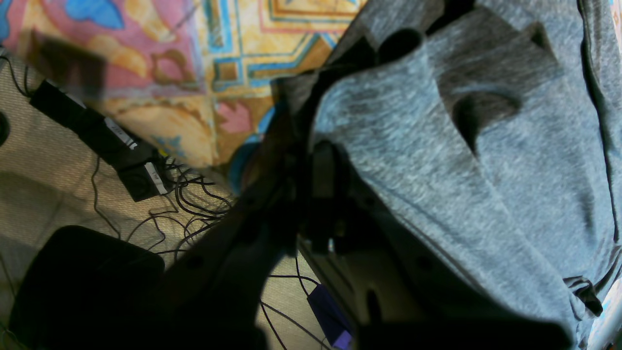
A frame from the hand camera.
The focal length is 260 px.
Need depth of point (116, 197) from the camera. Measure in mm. 750 mm.
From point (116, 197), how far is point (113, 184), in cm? 3.7 cm.
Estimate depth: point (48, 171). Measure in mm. 673 mm.
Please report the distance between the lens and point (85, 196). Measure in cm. 72.0 cm.
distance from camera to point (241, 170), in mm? 143 mm.
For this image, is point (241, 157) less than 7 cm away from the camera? No.
